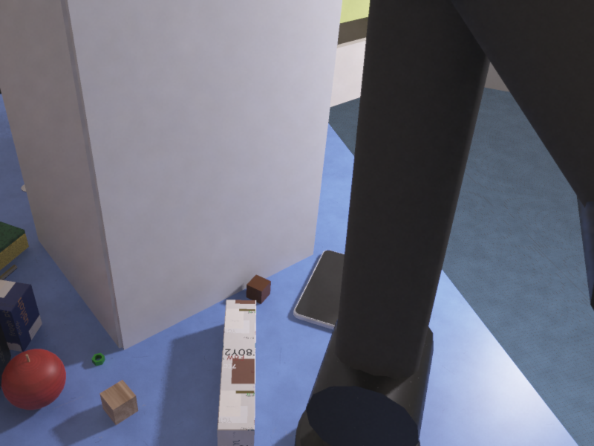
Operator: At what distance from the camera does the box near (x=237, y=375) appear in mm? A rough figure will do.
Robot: 650 mm
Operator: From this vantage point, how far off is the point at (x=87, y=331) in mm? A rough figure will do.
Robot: 740 mm
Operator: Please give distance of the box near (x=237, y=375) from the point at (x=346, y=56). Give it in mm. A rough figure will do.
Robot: 405 mm
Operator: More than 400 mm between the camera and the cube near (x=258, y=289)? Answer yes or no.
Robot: yes
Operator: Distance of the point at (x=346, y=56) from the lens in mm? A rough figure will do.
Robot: 739 mm
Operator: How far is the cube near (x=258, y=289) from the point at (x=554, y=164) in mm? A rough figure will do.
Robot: 2260 mm
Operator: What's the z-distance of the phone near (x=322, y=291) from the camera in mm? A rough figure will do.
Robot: 813 mm
